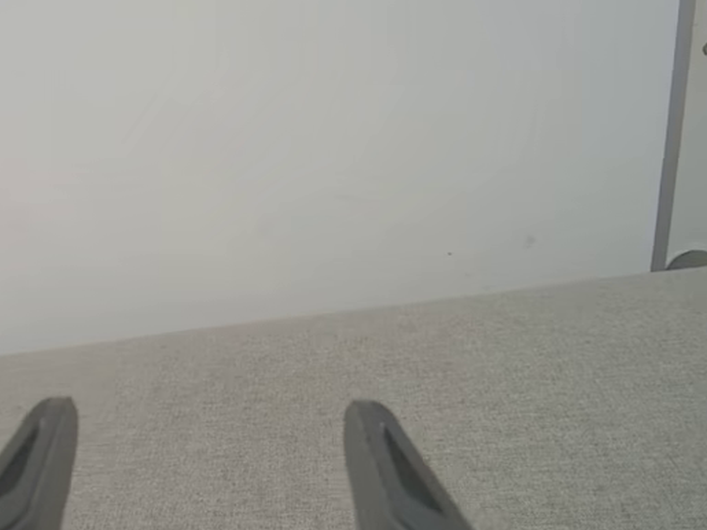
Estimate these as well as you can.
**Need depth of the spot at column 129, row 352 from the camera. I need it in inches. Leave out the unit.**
16.9

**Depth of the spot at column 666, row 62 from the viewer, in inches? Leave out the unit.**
22.3

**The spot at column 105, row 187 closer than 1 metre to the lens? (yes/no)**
Yes

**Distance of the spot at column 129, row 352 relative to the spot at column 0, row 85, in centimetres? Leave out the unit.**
26.3

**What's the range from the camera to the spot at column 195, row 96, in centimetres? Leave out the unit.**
54.0

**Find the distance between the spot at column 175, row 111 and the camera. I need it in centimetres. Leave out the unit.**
54.3

